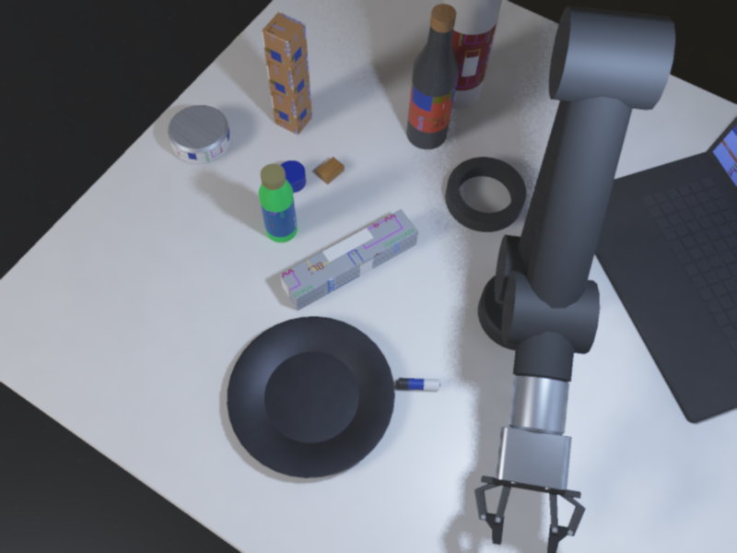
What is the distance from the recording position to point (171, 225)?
1014 mm

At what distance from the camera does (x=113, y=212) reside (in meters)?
1.02

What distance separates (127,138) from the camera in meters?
2.21

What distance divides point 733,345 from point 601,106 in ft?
1.50

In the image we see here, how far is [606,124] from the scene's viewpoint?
2.136 ft

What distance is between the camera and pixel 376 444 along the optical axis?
86.7cm

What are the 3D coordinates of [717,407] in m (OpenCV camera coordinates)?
(0.423, 0.159, 0.900)

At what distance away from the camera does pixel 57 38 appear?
2387mm

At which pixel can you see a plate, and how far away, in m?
(310, 396), 0.904 m

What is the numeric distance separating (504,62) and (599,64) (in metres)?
0.57

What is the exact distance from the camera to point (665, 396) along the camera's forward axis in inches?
36.11

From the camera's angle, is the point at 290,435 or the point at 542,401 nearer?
the point at 542,401

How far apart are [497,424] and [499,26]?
65.5 centimetres

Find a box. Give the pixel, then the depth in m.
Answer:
[349,259], 0.953 m

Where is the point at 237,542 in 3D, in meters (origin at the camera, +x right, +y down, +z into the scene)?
(-0.147, 0.298, 0.830)

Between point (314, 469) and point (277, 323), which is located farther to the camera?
point (277, 323)

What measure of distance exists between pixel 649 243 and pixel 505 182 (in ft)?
0.69

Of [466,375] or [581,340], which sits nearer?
[581,340]

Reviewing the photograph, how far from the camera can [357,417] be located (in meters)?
0.89
